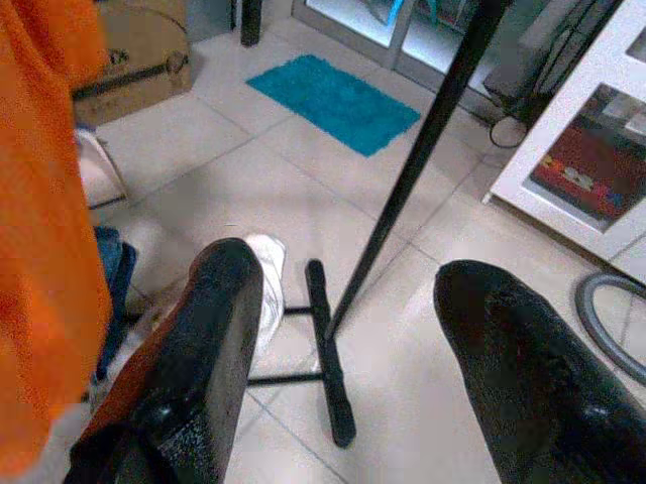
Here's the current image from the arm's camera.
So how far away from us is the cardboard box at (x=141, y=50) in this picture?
Approx. 1015 mm.
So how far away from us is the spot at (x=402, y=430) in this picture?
Approx. 726 mm.
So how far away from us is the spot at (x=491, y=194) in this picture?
Approx. 1119 mm.
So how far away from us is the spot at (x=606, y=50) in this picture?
Approx. 805 mm.
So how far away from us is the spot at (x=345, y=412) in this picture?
Approx. 703 mm.
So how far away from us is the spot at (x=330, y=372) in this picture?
Approx. 748 mm.
